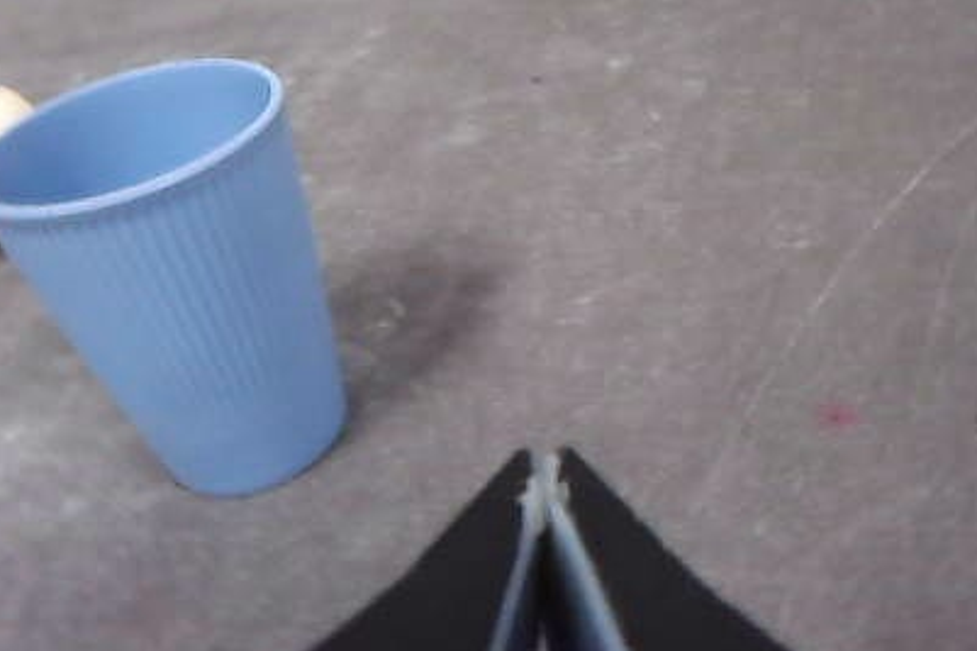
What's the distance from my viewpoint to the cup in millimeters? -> Around 254 mm.
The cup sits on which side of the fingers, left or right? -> Left.
